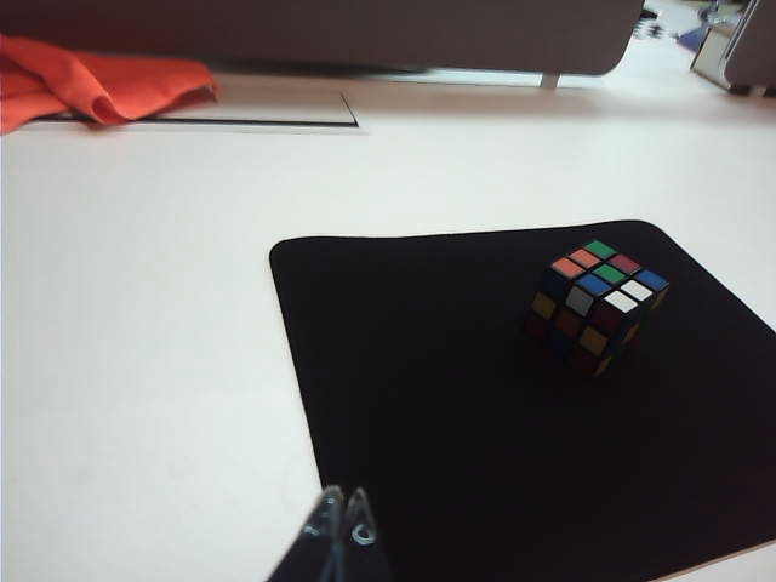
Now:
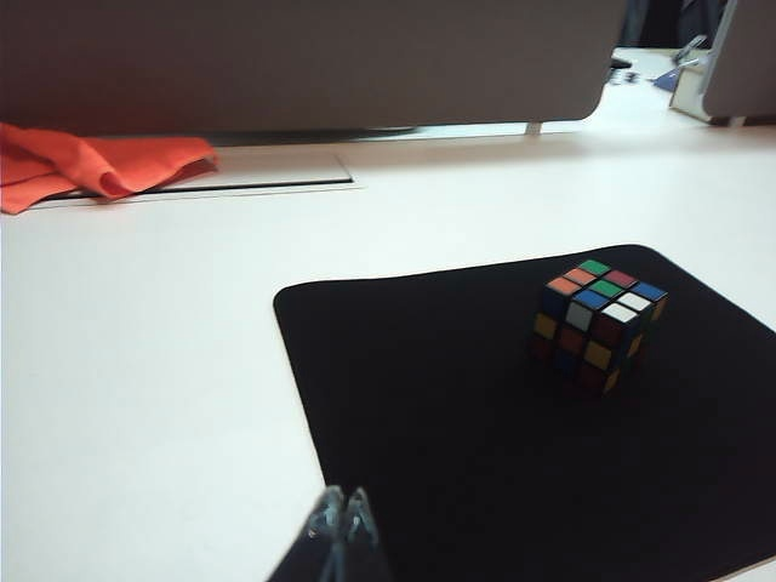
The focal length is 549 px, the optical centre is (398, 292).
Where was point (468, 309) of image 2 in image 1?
[467, 278]
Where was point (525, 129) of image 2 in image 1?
[541, 80]
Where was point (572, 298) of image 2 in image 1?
[575, 282]
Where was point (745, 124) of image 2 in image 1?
[765, 95]
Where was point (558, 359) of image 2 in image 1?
[553, 340]
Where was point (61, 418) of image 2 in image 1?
[49, 364]
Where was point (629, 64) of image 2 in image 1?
[655, 15]
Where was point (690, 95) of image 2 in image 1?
[714, 58]
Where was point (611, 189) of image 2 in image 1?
[623, 157]
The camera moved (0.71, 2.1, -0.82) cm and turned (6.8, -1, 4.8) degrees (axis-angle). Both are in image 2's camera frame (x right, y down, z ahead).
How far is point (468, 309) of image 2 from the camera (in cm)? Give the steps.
Same point in image 1: (467, 278)
Lens distortion: small
Without the rotation = (467, 278) rotated by (-6.8, 1, -4.8) degrees = (478, 337)
Parallax in y = 337 - 309 = 28 px
Pixels from centre = 337 - 292 = 45 px
Depth = (focal length * move down - pixels from centre * move ahead) / parallax = (549 * 2.1 - 45 * (-0.82)) / 28 = (1152.9 - (-36.9)) / 28 = 1189.8 / 28 = 42.5 cm
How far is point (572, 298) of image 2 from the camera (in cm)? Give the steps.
Same point in image 1: (575, 282)
Lens distortion: small
Without the rotation = (575, 282) rotated by (-6.8, 1, -4.8) degrees = (588, 332)
Parallax in y = 332 - 298 = 34 px
Pixels from centre = 332 - 292 = 40 px
Depth = (focal length * move down - pixels from centre * move ahead) / parallax = (549 * 2.1 - 40 * (-0.82)) / 34 = (1152.9 - (-32.8)) / 34 = 1185.7 / 34 = 34.9 cm
